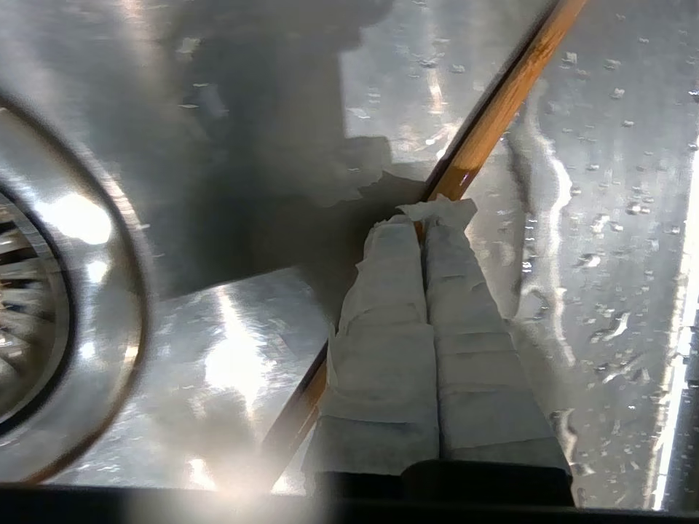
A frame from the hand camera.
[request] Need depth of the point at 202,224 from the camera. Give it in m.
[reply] 0.126 m
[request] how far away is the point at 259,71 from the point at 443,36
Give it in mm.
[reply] 50 mm
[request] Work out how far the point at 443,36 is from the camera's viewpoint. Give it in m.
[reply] 0.124 m
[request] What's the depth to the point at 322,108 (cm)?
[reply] 12.3 cm
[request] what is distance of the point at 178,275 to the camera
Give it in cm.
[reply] 12.8 cm
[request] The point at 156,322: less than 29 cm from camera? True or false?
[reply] true
